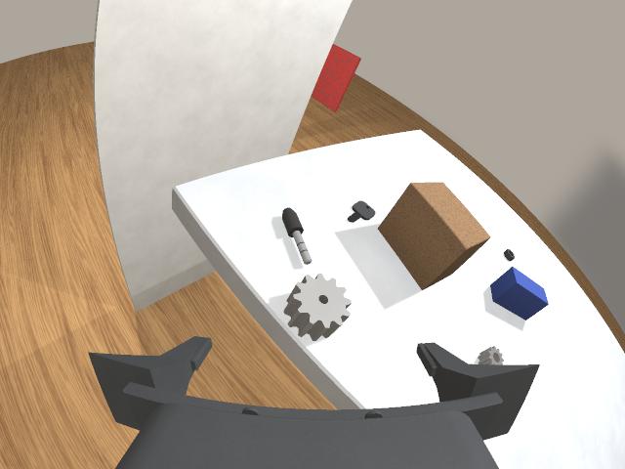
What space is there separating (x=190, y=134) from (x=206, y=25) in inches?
9.80

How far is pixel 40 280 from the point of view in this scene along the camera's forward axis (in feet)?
2.524

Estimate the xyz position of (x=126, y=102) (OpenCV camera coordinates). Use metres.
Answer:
(-0.337, -0.239, 0.405)

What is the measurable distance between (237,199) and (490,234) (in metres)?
0.373

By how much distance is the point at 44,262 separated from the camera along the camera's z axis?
820 millimetres

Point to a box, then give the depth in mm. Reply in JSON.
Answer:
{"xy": [432, 232], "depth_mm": 230}

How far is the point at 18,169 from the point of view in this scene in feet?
3.246

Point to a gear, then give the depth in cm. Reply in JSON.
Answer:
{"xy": [315, 309], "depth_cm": 17.1}

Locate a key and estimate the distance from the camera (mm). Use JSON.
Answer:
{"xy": [361, 212], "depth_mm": 287}

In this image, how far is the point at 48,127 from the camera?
4.159 feet

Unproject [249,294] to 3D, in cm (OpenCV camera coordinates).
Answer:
(-4.4, 4.2, 19.4)

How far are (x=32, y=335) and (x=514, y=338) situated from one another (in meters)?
1.319

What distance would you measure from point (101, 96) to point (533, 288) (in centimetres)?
69.3

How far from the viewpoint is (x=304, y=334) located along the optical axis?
176 millimetres

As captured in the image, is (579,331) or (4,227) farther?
(4,227)

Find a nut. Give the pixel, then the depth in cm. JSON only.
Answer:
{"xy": [509, 255], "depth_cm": 35.4}

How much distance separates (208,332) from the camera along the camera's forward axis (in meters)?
0.964

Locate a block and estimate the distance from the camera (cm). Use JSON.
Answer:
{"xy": [519, 294], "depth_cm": 26.0}

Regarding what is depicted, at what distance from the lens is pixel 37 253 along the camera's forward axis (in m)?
0.823

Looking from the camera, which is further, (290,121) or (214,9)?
(290,121)

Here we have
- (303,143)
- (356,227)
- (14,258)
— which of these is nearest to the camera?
(356,227)

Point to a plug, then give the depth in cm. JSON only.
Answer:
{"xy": [295, 233], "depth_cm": 22.6}

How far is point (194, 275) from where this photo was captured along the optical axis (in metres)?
1.042
